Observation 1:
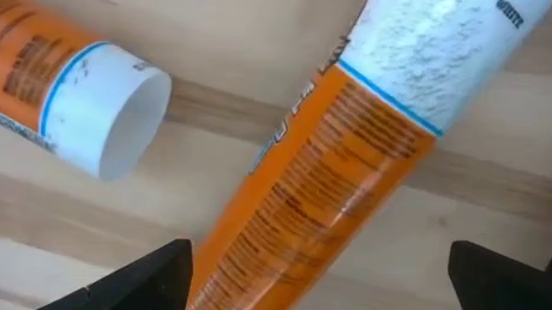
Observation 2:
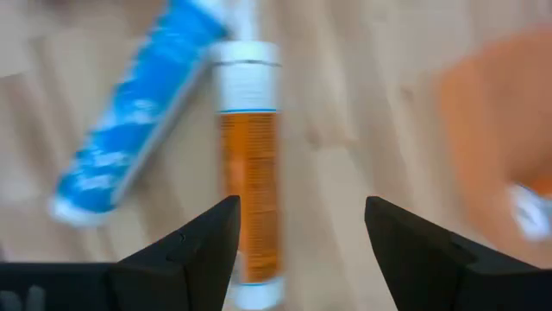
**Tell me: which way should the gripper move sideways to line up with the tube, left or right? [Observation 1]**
left

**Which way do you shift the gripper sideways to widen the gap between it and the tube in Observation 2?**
right

